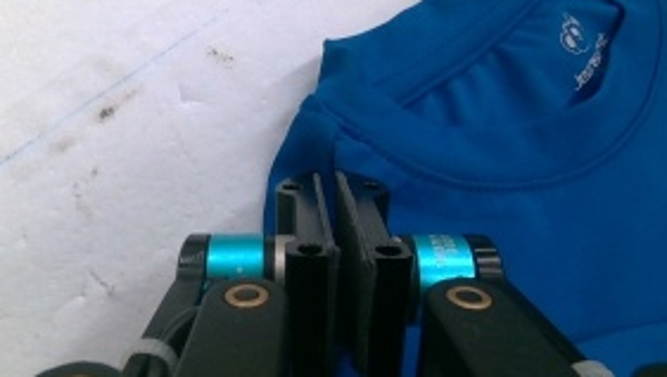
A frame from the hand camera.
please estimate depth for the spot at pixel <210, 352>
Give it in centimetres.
Depth: 6.0 cm.
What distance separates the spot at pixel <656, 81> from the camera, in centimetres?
It's 16.1 cm away.
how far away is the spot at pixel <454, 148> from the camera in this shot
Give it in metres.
I'd say 0.129 m.
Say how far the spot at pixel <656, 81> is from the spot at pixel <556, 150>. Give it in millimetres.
That's roughly 48 mm.
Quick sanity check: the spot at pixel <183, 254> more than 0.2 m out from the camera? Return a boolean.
false
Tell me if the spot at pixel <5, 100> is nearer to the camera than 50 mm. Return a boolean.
false
